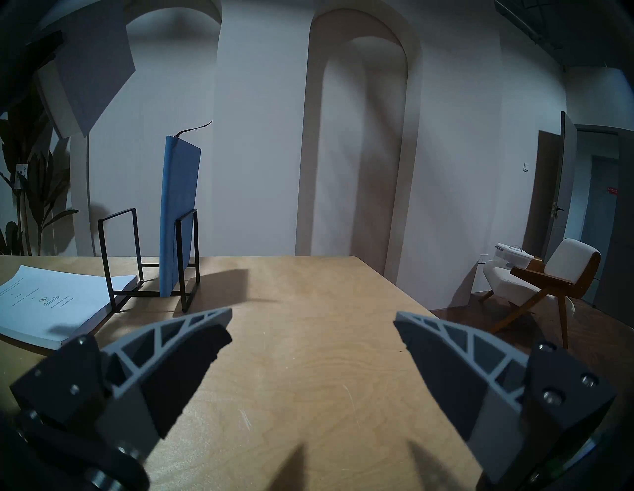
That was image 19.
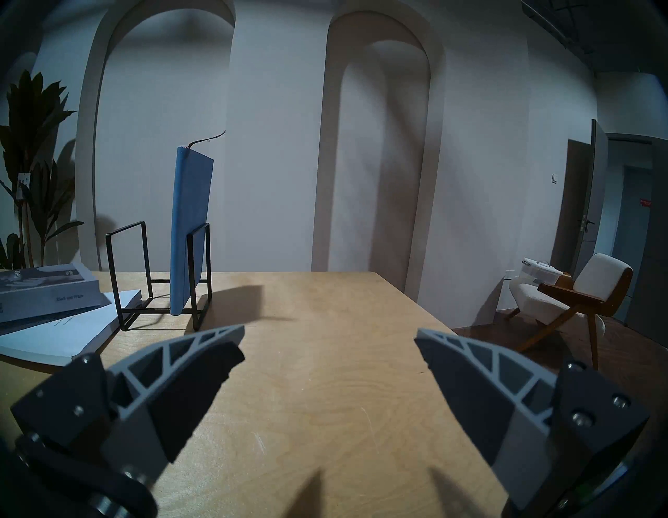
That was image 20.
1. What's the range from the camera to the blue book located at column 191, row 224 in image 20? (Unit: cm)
33 centimetres
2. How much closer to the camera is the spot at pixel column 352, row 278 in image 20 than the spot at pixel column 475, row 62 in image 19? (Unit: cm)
90 centimetres
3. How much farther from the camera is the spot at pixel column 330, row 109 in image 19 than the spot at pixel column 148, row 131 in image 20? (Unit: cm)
29 centimetres
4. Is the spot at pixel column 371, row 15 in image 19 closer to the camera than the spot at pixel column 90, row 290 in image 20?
Nope
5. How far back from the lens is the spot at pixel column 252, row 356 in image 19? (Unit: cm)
27 centimetres
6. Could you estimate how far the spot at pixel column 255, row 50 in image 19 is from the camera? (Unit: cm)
117 centimetres
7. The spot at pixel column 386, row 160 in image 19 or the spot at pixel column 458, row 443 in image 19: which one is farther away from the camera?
The spot at pixel column 386, row 160 in image 19
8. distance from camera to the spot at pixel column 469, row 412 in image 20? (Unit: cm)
7 centimetres
